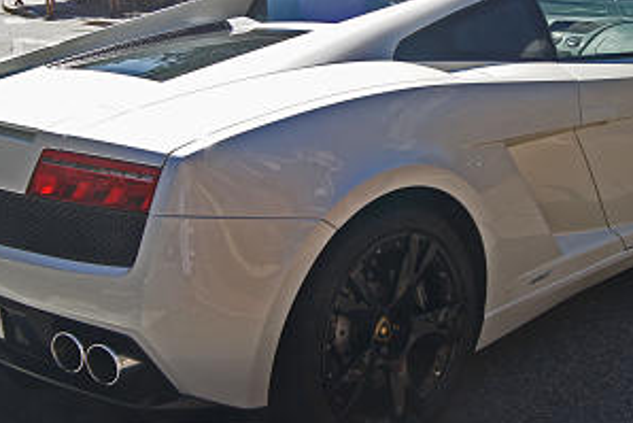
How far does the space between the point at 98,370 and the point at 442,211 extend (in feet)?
3.15

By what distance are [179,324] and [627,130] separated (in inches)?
68.4

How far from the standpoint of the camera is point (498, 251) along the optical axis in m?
2.82

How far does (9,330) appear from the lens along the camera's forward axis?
255 cm

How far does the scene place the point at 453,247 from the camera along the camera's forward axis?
268 centimetres

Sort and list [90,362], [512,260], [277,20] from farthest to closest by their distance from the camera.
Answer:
[277,20]
[512,260]
[90,362]

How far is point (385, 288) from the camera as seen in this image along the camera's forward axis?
2.56 metres

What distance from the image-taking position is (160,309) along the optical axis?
225 centimetres

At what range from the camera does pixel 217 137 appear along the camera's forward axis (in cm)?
229

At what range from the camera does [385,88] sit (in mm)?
2614

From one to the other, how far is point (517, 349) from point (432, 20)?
112 cm

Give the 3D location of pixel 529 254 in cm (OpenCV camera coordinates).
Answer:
(62, 12, 293)

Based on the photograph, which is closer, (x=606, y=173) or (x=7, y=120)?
(x=7, y=120)

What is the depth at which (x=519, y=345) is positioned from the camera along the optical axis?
3357mm

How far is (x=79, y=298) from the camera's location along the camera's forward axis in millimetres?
2341

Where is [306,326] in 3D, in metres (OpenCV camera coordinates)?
(-0.02, 0.27, 2.38)

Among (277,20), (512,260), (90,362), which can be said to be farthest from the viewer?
(277,20)

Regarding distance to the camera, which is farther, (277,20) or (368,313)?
(277,20)

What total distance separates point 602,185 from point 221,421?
1477 mm

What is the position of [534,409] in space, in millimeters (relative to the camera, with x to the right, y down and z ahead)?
(621, 561, 2895)

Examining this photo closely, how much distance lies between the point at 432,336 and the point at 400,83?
68 cm

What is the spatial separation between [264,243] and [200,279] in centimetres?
16
